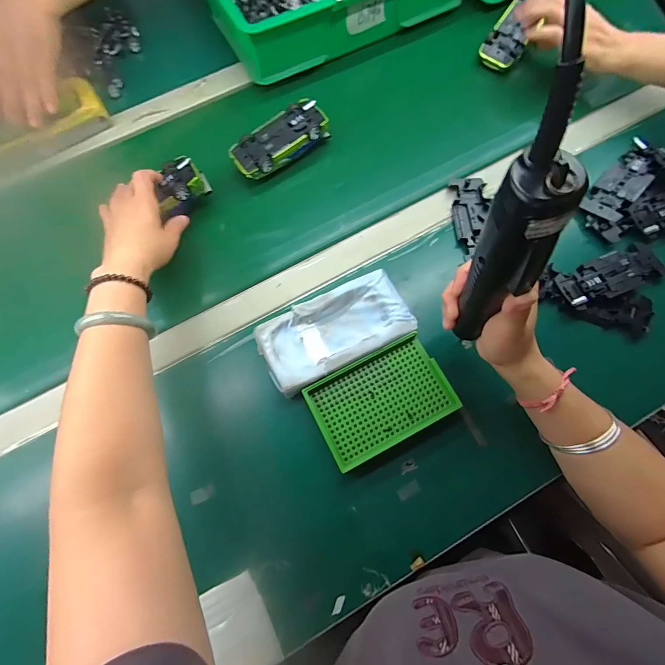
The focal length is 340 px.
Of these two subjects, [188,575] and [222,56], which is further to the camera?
[222,56]

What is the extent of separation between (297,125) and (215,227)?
0.168 m

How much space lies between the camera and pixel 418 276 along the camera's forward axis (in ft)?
1.333

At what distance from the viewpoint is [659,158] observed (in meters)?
0.426

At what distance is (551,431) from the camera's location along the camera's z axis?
320 millimetres

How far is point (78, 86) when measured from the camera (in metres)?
0.468

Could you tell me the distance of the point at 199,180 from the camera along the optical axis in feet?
1.352

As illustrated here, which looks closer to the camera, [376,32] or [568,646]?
[568,646]

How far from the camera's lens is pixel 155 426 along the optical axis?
0.283 m

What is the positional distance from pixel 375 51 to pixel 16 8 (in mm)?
452

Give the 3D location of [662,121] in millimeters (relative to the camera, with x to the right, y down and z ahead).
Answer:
(455, -291, 473)

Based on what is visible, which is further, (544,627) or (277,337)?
(277,337)

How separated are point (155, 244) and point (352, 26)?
42.1 cm

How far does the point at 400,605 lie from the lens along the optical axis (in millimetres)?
231

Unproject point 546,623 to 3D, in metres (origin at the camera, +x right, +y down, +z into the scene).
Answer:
(0.127, 0.173, 0.204)

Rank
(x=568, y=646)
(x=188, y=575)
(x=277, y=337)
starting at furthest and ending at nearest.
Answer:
(x=277, y=337) → (x=188, y=575) → (x=568, y=646)

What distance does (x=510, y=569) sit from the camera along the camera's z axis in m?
0.239

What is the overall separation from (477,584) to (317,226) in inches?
15.91

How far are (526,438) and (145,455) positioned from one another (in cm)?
34.7

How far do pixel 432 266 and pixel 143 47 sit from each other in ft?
1.927

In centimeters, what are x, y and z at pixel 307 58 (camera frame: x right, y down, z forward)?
(-3.6, -39.1, 49.0)

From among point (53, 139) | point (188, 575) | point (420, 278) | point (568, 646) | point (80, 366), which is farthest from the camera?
point (53, 139)

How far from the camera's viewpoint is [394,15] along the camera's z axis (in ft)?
1.691
